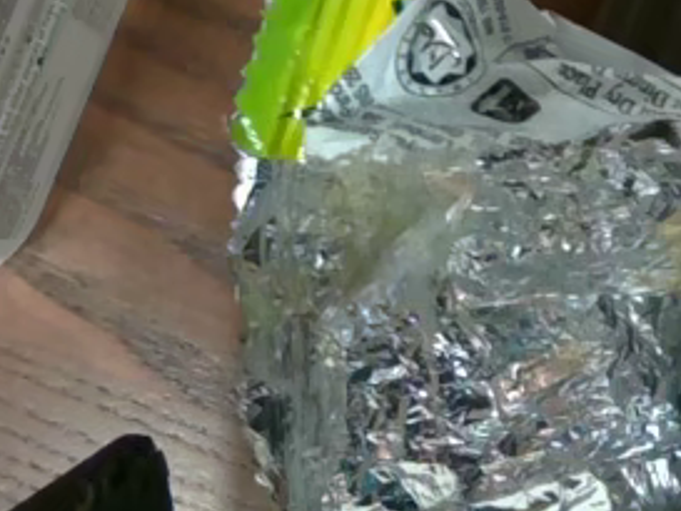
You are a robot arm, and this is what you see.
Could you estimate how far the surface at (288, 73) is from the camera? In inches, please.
Maybe 3.5in.
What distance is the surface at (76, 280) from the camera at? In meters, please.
That's 0.139m.
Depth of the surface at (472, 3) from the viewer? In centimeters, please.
Approximately 8.8cm.
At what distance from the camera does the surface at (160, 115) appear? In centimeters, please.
Approximately 13.8cm.
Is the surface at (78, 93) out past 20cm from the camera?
nope
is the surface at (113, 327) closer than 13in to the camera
yep
